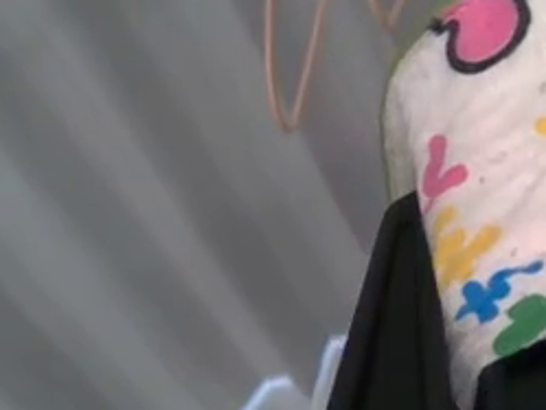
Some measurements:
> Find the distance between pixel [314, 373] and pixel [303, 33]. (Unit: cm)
70.3
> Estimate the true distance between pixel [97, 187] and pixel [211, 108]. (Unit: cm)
22.1
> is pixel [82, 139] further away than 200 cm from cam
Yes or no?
No
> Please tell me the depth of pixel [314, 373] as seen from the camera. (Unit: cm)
147.0
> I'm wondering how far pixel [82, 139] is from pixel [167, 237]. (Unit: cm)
22.7
